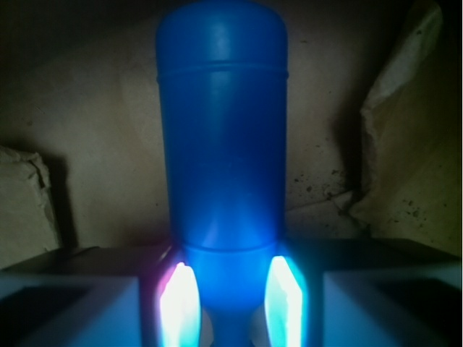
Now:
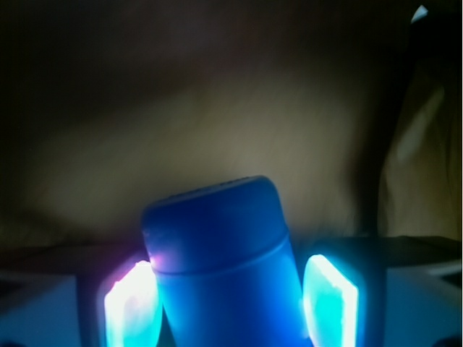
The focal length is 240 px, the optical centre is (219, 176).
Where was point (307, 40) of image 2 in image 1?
out of view
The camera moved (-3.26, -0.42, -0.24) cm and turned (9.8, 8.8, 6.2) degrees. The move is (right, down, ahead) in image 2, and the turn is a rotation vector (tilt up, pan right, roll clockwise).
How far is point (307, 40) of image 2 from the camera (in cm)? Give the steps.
Match in image 1: out of view, so can't triangulate
Depth ~ 9.0 cm
